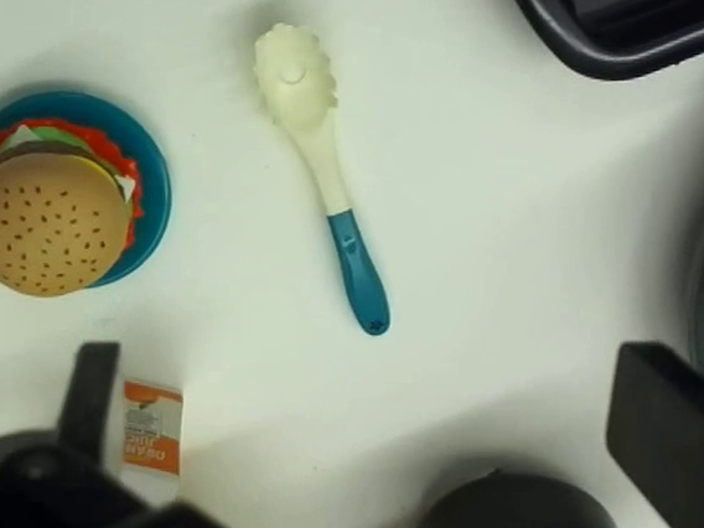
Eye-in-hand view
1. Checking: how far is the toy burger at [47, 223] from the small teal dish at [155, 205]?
The distance is about 68 mm.
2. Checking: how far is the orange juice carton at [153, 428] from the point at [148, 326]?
The distance is about 55 mm.
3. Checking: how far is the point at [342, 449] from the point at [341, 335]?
The distance is about 70 mm.
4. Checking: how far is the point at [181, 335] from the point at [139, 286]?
The distance is about 35 mm.
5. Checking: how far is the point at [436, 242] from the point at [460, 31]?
The distance is about 102 mm.
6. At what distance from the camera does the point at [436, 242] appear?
I'd estimate 463 mm.
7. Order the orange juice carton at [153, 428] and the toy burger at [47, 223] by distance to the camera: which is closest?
The toy burger is in front.
